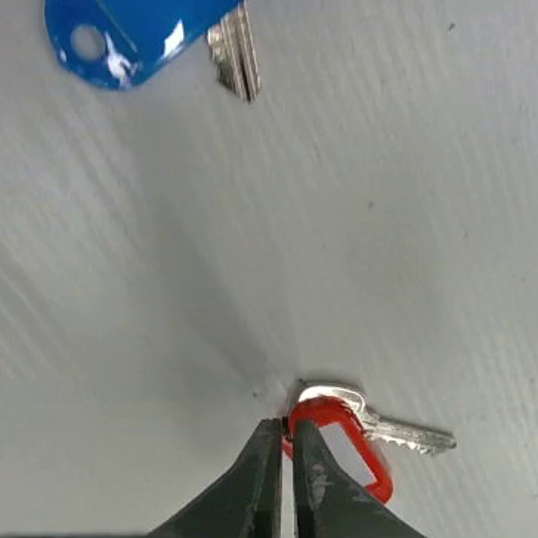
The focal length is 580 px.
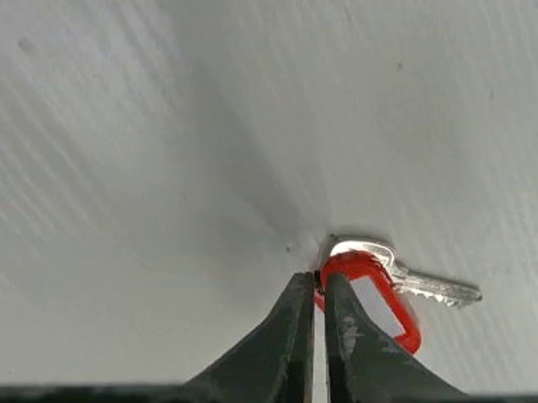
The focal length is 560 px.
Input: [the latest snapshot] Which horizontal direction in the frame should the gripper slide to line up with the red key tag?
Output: right
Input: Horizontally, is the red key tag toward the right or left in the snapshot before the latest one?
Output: right
